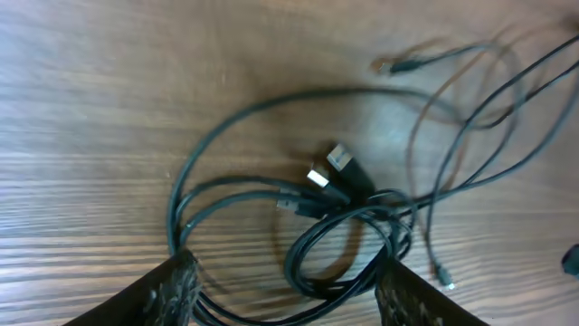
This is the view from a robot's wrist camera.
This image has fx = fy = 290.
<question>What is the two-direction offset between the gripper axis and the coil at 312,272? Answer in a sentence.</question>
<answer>It's 0.016 m to the right and 0.085 m down.</answer>
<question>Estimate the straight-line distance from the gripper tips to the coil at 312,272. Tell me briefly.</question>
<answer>About 0.118 m.</answer>
